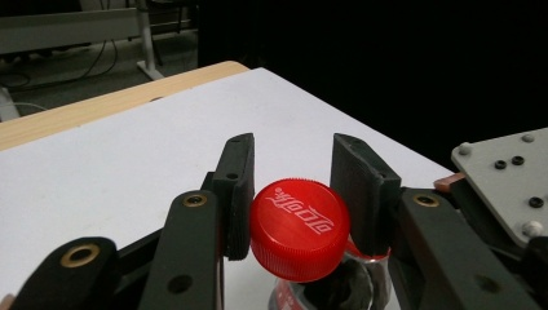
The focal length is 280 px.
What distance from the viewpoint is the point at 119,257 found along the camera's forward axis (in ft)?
0.204

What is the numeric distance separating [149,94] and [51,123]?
16.2 centimetres

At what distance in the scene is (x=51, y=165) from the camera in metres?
0.358

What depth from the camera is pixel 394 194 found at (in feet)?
0.255

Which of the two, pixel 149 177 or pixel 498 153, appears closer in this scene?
pixel 498 153

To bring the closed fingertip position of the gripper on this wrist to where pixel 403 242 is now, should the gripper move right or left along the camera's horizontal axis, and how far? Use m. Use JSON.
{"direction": "right", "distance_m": 0.023}

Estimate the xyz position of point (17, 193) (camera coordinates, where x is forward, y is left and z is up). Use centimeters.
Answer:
(32.3, 29.8, -4.4)

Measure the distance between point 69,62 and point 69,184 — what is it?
1.786m

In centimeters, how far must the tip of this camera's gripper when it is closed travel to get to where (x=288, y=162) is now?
32.1

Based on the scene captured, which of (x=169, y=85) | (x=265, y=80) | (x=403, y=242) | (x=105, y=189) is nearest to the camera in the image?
(x=403, y=242)

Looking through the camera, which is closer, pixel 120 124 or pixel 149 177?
pixel 149 177

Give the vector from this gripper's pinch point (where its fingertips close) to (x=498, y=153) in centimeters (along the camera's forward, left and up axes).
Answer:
(1.7, -9.4, 0.3)

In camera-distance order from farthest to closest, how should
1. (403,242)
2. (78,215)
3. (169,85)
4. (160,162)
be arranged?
(169,85)
(160,162)
(78,215)
(403,242)

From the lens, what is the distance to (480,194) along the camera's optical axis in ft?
0.403

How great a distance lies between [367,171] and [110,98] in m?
0.551

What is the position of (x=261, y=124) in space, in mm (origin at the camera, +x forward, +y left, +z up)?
(493, 22, 54)

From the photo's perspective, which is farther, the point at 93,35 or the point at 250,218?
the point at 93,35

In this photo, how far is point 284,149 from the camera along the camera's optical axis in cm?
45.3

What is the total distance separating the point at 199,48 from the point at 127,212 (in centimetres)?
136.1

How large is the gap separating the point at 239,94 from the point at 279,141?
150mm

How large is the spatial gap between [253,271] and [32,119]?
0.430m

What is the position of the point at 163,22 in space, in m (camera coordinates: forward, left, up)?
(2.139, 0.849, 1.019)

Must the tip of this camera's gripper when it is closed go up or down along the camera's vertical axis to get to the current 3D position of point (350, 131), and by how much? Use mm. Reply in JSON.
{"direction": "up", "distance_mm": 47}

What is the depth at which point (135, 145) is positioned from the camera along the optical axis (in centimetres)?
40.8

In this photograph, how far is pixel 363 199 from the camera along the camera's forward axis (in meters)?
0.082

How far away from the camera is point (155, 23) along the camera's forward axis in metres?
2.100

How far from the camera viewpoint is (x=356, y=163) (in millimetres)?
85
